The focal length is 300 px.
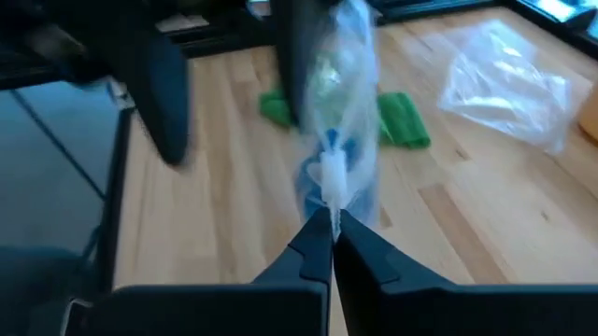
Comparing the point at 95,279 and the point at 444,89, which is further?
the point at 444,89

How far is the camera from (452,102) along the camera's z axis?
0.421 m

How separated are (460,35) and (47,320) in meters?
0.667

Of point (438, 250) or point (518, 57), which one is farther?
point (518, 57)

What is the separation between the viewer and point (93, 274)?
10.68 inches

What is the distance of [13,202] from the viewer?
3.945 ft

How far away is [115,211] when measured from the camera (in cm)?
32.3

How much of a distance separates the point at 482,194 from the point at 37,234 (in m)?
1.436

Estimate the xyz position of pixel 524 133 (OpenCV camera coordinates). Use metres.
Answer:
(0.277, -0.044, 0.376)

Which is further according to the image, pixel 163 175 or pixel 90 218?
pixel 90 218

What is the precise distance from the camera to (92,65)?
0.149 meters

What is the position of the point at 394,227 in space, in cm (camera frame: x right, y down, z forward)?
(9.1, 5.9, 30.4)

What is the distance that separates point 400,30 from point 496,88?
0.213 meters

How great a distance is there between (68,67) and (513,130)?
17.74 inches

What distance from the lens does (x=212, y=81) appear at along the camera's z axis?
0.469m

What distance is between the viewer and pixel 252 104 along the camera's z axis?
0.432 meters

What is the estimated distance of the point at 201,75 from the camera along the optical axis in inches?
18.91

